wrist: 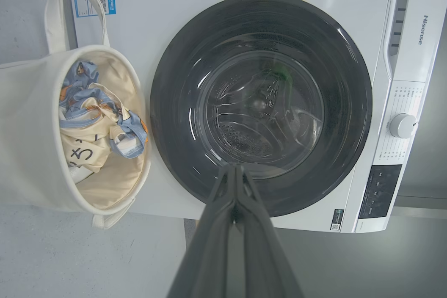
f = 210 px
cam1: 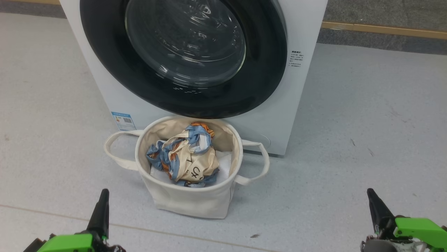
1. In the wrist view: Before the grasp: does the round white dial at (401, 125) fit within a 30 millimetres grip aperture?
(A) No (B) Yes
A
